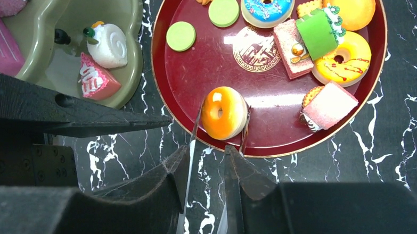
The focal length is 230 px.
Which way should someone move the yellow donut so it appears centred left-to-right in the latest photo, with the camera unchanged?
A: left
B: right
A: left
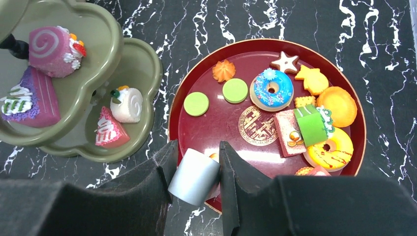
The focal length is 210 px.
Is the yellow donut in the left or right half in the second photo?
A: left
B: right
B: right
